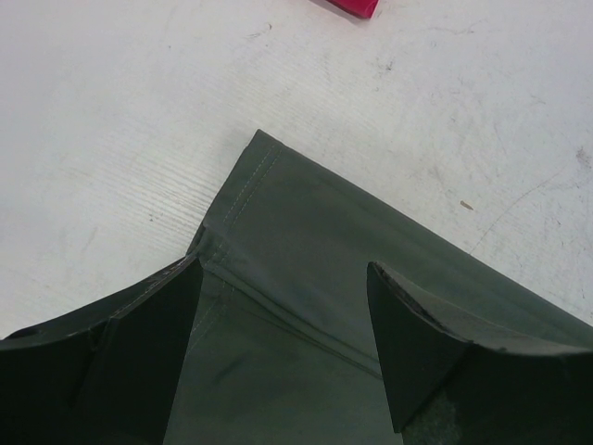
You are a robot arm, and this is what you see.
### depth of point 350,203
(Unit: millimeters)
262 mm

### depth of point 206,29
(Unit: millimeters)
256 mm

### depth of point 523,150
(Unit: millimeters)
304 mm

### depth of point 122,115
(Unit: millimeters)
238 mm

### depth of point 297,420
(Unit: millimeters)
240 mm

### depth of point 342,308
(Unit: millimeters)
254 mm

